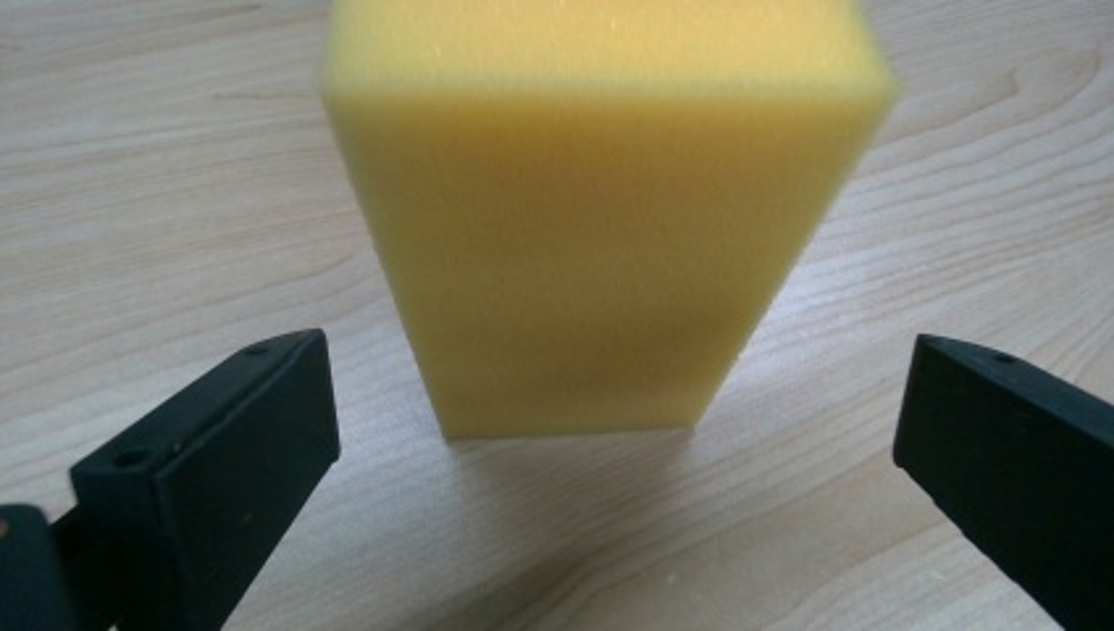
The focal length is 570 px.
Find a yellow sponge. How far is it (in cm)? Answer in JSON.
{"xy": [600, 148], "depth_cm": 7.2}
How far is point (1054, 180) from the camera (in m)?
0.219
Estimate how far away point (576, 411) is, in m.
0.143
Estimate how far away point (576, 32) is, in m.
0.069
